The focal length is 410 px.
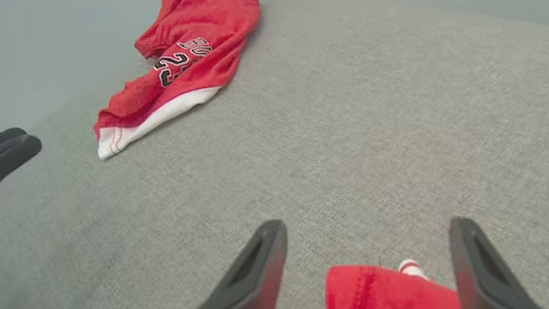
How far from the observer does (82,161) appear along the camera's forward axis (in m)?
0.411

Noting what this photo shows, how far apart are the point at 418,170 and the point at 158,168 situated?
0.210 m

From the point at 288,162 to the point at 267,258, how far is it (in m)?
0.203

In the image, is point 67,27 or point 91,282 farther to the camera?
point 67,27

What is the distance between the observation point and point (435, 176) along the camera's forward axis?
0.234 metres

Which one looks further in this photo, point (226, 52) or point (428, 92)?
point (226, 52)

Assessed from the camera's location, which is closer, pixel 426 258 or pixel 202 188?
pixel 426 258

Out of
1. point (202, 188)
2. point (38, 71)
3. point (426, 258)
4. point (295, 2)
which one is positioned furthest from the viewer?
point (38, 71)

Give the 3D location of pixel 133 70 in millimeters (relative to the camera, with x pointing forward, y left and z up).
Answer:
(541, 165, 99)

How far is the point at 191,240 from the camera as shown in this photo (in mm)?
277

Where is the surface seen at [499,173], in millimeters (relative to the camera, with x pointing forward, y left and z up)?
(219, -129, -10)

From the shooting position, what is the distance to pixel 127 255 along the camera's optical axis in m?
0.296

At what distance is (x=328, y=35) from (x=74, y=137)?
0.909ft

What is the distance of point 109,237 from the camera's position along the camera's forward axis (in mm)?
318

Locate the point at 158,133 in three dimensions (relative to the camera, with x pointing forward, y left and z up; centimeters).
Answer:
(39.2, 10.0, 1.7)

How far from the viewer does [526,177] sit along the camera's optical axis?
0.686 feet

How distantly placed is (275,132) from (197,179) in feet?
0.223

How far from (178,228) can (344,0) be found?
35.2 centimetres

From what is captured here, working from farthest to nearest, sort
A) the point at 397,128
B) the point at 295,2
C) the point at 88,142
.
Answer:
the point at 295,2, the point at 88,142, the point at 397,128

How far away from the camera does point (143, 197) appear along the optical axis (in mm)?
332

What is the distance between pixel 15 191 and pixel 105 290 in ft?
0.677

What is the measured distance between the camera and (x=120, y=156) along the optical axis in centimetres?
38.8

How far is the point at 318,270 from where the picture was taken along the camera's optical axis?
0.218m
